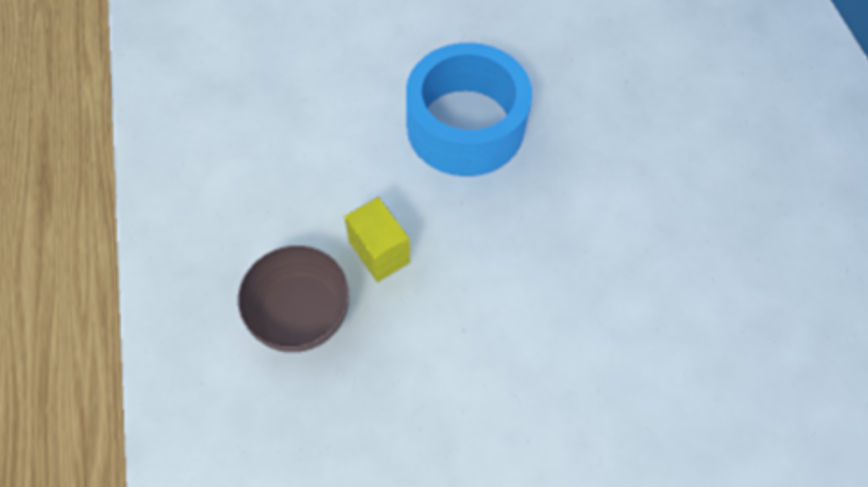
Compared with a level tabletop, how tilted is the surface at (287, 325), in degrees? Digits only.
0
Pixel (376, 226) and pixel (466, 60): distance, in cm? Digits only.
17.5
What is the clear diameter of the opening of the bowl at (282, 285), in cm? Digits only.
7.9
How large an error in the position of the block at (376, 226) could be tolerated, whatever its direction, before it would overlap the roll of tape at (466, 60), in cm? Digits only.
6.7
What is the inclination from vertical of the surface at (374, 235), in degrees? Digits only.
89
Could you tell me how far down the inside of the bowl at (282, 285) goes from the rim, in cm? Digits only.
3.0
